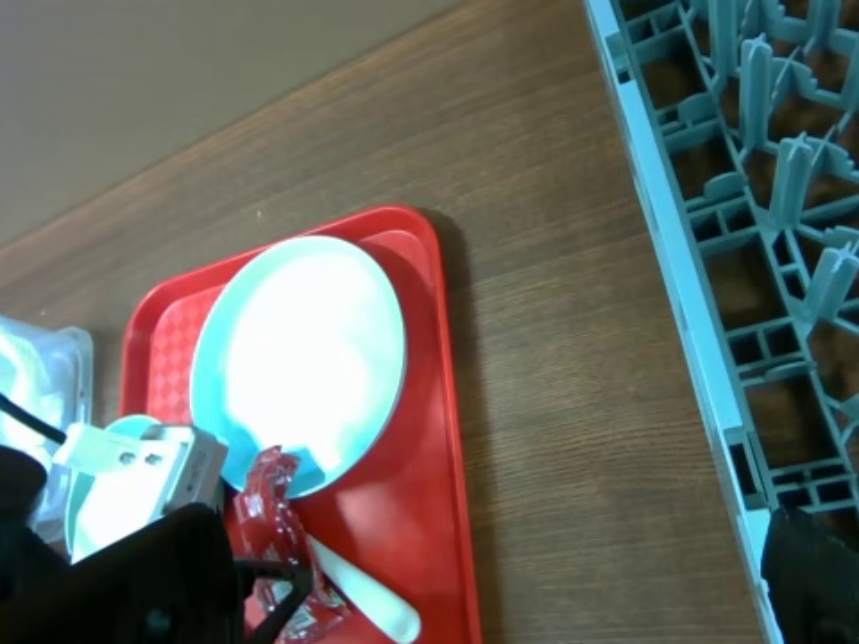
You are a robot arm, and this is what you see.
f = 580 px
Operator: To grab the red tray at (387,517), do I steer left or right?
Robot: Left!
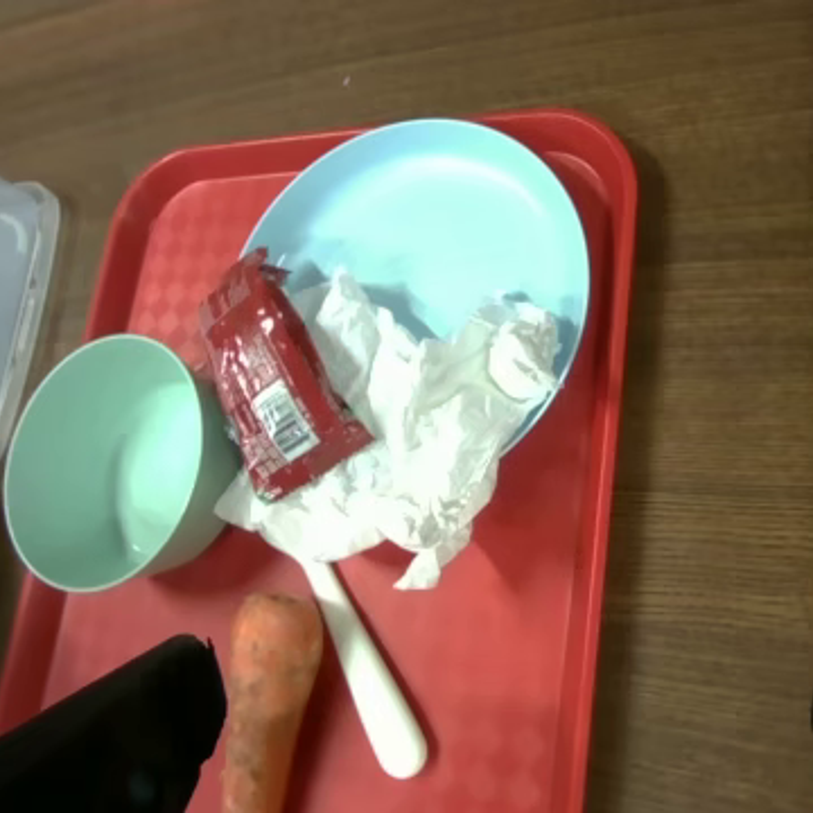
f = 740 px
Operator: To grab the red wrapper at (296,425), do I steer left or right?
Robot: Left!
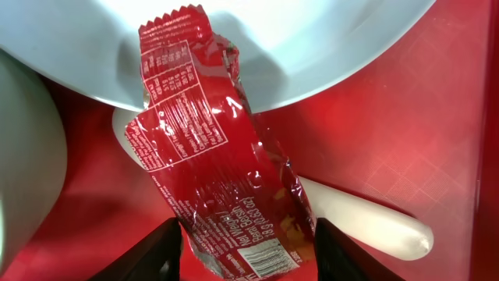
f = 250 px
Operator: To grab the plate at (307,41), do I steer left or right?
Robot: Right!
